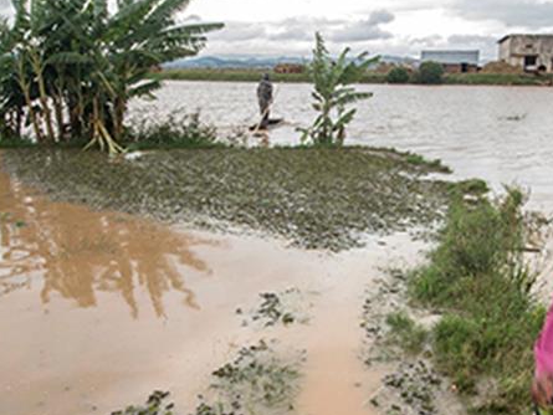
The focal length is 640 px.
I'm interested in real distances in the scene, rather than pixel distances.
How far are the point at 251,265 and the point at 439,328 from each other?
9.03 feet

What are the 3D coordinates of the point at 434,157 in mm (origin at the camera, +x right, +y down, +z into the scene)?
(4295, -1335, 16919)

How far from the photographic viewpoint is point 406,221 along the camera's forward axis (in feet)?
30.5

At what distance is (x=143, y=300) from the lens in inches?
247

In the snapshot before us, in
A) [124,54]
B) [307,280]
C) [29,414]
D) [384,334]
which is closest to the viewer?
[29,414]

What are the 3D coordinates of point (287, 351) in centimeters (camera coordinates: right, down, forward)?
(10, 115, 501)

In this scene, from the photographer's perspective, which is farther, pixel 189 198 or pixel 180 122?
pixel 180 122

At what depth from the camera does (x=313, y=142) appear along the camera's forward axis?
1834cm

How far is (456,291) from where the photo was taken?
5.94 meters

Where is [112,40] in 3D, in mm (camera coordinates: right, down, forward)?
(-3577, -3678, 14854)

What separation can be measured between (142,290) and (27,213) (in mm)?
4118

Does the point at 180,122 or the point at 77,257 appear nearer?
the point at 77,257

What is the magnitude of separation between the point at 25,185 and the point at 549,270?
927 centimetres

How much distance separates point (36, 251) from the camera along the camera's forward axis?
7857 millimetres

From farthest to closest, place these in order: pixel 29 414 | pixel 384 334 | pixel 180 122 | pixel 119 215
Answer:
pixel 180 122
pixel 119 215
pixel 384 334
pixel 29 414

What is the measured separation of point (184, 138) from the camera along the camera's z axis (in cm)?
1792

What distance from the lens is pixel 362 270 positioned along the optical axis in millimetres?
7001

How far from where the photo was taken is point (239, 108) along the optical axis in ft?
116

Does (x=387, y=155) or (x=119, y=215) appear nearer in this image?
(x=119, y=215)

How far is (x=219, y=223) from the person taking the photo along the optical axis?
9.25 metres

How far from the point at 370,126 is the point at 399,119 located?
3.20 m

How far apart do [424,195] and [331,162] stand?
4.23 metres

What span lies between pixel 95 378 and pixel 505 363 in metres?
2.99
